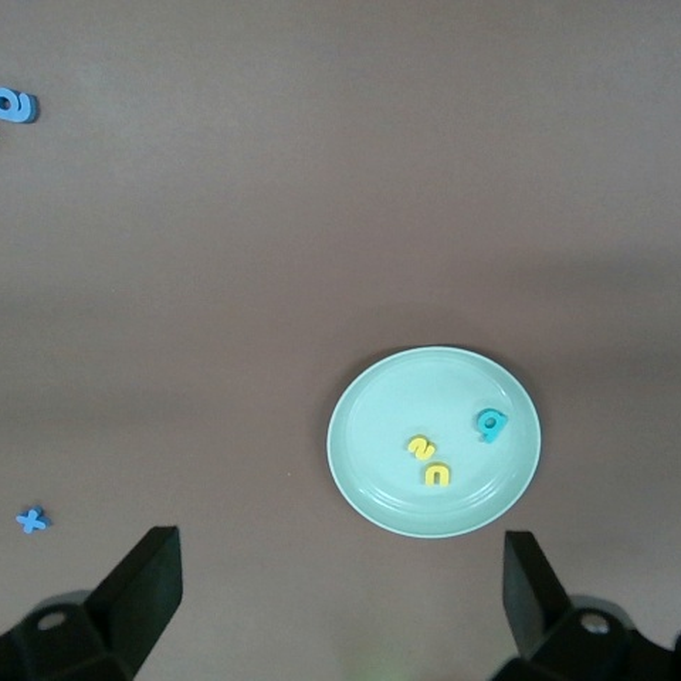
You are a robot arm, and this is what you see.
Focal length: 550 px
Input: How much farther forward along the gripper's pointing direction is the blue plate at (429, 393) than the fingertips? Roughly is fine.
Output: About 35 centimetres along the axis.
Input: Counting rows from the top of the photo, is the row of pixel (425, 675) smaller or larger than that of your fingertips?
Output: The row number is larger for pixel (425, 675).
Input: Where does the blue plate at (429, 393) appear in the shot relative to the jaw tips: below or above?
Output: In the shot, the blue plate at (429, 393) is above the jaw tips.
